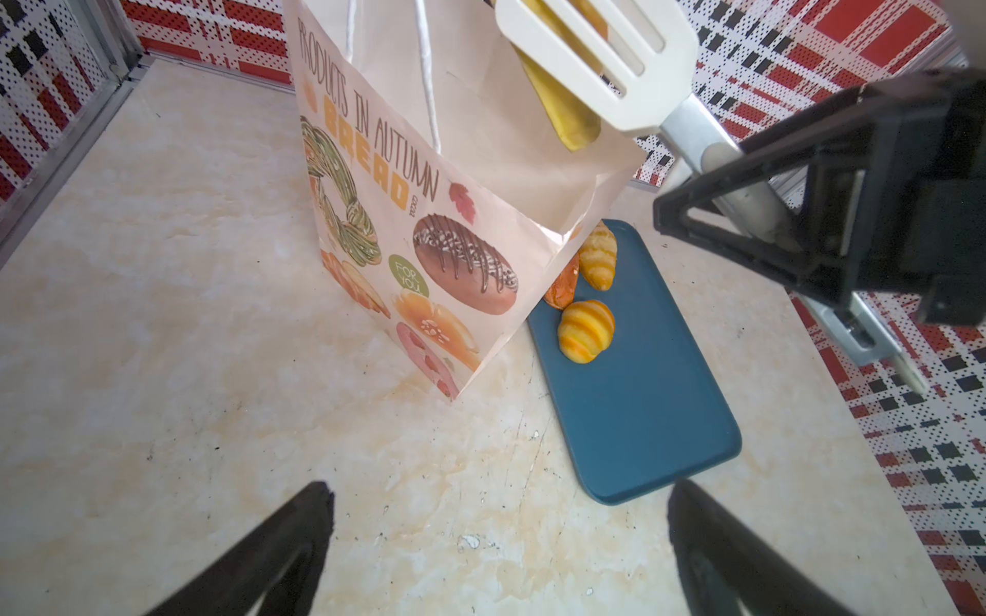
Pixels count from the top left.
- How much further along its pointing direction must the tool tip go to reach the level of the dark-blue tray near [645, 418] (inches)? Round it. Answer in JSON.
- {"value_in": 11}
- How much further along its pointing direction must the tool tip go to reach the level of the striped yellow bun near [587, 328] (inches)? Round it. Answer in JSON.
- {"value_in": 12}
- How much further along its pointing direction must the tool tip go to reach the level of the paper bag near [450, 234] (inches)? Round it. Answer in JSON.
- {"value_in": 5}
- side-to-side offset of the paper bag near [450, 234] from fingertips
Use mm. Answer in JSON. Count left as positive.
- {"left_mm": 26}
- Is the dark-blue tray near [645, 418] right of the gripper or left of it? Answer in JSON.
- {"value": "right"}
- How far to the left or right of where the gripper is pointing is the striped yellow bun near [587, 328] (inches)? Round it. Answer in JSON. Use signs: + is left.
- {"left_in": -4}
